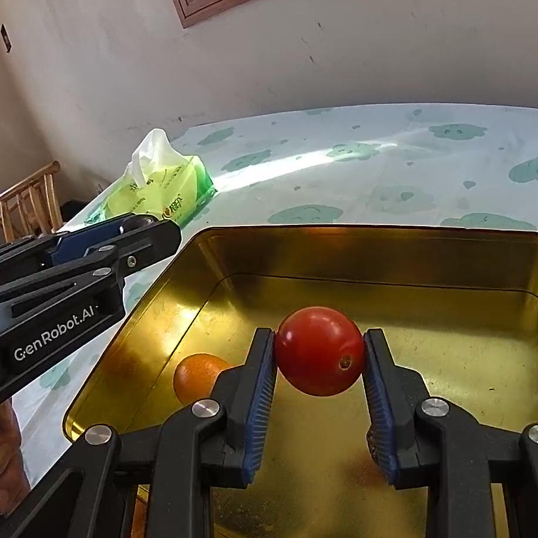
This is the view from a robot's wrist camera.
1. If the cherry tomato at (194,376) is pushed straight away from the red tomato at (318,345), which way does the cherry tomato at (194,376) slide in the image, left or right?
Left.
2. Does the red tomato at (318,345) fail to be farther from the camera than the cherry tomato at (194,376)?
Yes.
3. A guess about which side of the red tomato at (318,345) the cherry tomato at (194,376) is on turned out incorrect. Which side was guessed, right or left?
Right.
